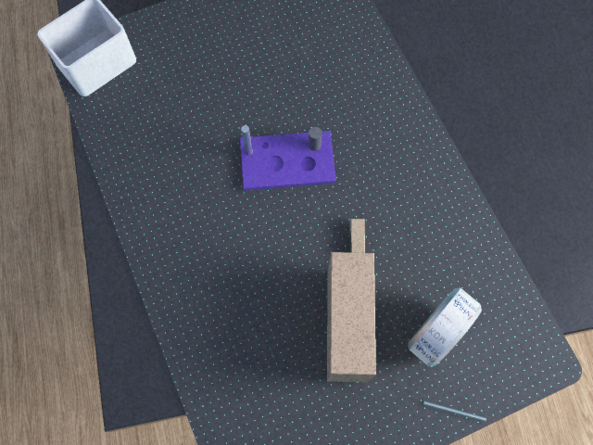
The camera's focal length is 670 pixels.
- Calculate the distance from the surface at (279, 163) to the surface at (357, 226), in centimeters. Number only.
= 12.4
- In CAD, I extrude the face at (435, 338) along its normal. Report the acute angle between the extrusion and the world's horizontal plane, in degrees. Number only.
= 55
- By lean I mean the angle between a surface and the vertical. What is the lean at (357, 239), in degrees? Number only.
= 90
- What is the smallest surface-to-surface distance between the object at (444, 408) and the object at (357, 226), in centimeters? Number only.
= 16.5
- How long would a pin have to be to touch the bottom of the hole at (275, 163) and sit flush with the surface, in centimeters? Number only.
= 0.4
